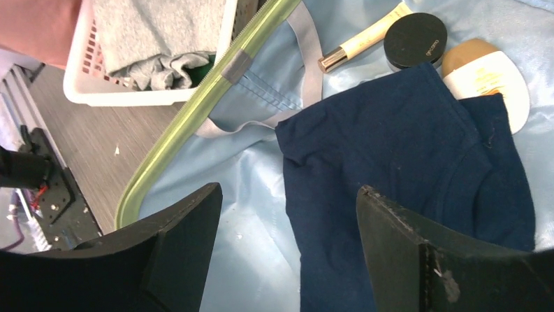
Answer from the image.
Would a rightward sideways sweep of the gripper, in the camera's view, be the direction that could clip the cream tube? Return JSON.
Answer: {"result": "yes"}
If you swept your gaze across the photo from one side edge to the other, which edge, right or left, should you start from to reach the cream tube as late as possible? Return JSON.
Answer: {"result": "left"}
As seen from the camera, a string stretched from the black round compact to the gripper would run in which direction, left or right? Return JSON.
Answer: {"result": "left"}
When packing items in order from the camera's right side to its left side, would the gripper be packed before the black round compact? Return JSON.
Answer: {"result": "no"}
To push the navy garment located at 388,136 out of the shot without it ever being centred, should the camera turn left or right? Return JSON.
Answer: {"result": "left"}
